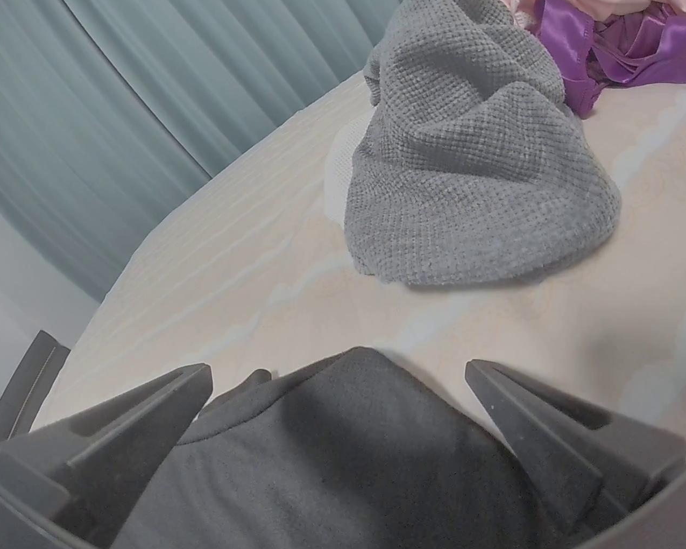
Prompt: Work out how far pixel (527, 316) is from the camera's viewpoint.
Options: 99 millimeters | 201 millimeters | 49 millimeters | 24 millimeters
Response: 99 millimeters

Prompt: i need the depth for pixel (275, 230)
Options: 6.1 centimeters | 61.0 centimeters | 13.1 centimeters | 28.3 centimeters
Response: 28.3 centimeters

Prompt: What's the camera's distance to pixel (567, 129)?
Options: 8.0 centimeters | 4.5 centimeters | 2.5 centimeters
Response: 8.0 centimeters

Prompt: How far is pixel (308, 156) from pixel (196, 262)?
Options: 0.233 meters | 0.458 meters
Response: 0.233 meters

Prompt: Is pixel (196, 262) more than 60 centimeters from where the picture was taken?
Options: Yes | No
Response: No

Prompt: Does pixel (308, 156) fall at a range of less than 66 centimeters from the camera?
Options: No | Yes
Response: Yes

